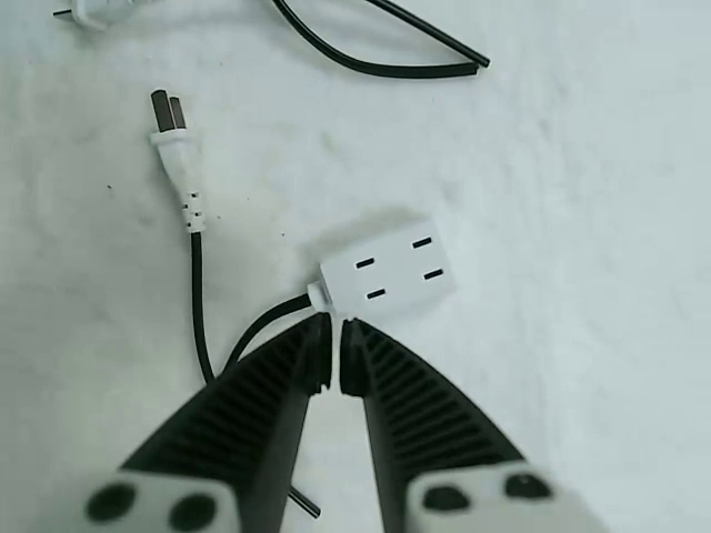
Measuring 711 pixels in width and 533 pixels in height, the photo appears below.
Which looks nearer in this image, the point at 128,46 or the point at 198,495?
the point at 198,495

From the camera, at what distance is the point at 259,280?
20.3cm

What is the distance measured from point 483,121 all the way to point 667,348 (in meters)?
0.112

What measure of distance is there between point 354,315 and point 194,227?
0.230 feet

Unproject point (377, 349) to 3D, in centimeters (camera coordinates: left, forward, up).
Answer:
(-0.7, 12.1, -2.2)

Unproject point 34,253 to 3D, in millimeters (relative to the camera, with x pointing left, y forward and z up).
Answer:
(129, 208, 2)

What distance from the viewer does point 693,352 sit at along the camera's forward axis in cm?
19.3

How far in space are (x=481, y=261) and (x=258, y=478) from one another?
0.138m

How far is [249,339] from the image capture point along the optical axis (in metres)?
0.199

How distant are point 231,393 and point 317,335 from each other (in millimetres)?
30

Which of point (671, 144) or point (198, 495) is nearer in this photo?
point (198, 495)

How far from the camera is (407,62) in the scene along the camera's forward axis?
19.8cm

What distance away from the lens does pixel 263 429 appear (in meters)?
0.092

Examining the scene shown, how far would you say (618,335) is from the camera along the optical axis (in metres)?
0.195

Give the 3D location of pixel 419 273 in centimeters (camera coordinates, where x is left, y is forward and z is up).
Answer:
(-2.5, 17.8, -0.5)

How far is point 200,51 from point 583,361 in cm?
19.4

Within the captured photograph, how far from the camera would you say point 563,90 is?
19.4cm

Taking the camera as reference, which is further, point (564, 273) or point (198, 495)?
point (564, 273)

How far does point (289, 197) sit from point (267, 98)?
0.040 meters

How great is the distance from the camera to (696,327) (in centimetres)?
19.3

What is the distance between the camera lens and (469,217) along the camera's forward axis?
19.8 centimetres
